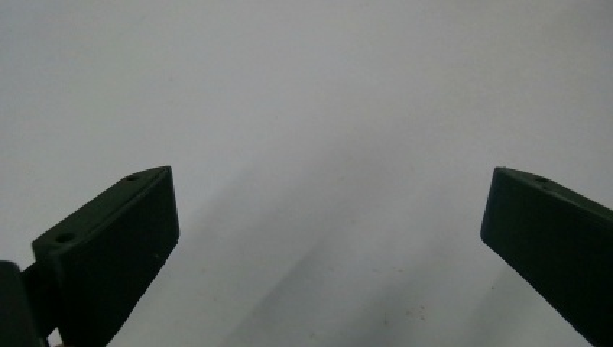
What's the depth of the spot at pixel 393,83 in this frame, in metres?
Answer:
~0.181m
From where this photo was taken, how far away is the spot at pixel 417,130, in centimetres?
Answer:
~16.4cm
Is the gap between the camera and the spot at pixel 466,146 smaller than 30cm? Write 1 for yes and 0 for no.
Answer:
1
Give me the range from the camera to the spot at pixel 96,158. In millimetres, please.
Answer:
~177mm
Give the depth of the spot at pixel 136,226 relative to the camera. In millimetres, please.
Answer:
~72mm
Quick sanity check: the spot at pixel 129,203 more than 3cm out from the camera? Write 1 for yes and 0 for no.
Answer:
1
